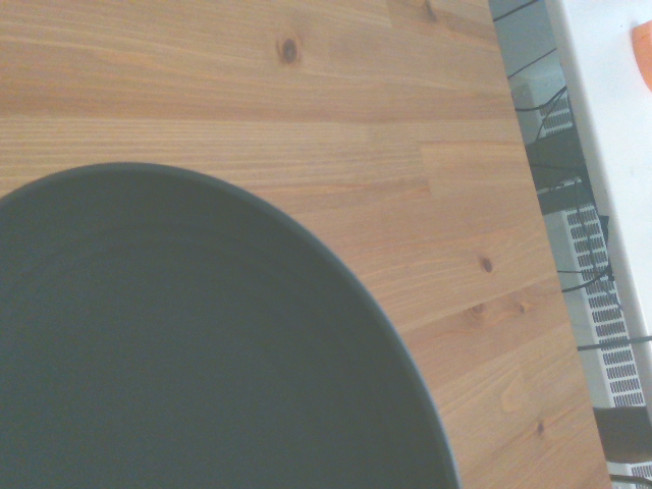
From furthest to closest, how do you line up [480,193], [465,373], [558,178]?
[558,178]
[480,193]
[465,373]

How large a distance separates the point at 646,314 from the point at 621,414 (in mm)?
628

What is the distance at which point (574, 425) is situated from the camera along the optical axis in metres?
0.557

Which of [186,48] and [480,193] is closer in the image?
[186,48]

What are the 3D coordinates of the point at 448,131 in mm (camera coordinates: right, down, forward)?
(104, -100, 512)

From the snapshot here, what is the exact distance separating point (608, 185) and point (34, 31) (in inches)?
23.86

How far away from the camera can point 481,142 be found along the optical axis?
1.791 ft

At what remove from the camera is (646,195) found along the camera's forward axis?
760 mm

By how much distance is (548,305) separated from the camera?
0.571 meters

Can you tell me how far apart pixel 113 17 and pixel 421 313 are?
0.271 metres

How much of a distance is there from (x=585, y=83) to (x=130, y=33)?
1.837 ft

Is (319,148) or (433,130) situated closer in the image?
(319,148)

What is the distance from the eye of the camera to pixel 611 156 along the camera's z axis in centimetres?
71.3

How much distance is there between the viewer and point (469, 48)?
0.564 meters

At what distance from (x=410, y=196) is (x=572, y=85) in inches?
14.35

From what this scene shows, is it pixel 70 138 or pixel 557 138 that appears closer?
pixel 70 138

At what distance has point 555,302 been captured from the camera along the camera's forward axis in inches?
22.88

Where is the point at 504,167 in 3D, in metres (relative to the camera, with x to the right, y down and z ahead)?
(0.166, -0.077, 0.566)

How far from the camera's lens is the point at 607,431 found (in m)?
1.223

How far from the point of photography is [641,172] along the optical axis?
766 mm

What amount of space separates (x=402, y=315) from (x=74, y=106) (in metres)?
0.245

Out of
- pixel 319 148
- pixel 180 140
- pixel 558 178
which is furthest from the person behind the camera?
pixel 558 178

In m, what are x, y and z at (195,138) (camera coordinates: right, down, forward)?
(-0.069, -0.062, 0.334)
